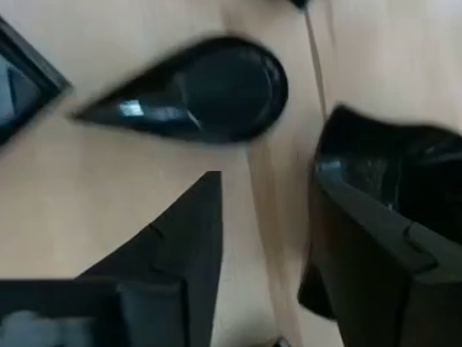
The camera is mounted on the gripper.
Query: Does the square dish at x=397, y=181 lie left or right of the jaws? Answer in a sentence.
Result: Relative to the end effector, the square dish at x=397, y=181 falls on the right.
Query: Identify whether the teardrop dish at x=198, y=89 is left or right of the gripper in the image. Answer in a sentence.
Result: To reach the teardrop dish at x=198, y=89, the hand has to go left.
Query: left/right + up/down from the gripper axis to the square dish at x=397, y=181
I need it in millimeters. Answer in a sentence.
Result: To line the gripper up with the square dish at x=397, y=181 in its own frame, it should move 64 mm to the right and 38 mm down.
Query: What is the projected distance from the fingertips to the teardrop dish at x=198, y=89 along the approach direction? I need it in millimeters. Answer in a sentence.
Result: Along the gripper's pointing direction, the teardrop dish at x=198, y=89 lies ahead of the fingertips by 74 mm.
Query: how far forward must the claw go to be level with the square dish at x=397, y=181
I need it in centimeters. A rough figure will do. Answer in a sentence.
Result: Measured along the approach axis, the fingertips are short of the square dish at x=397, y=181 by 8 cm.
